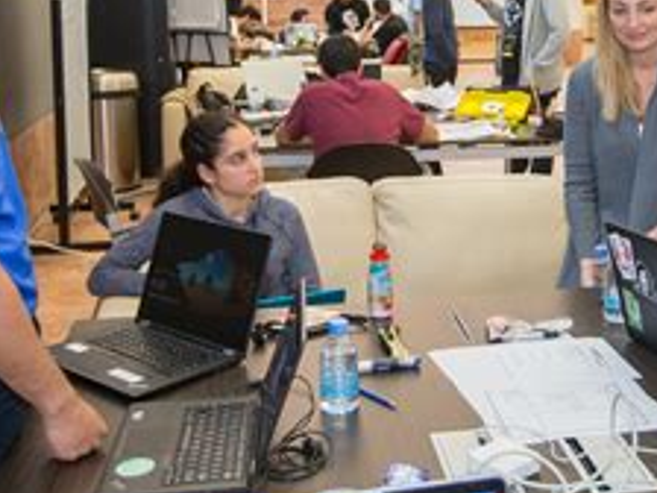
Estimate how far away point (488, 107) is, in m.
5.289
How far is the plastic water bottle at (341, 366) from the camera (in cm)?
168.1
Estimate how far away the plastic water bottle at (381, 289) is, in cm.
210.2
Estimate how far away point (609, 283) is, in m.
2.070
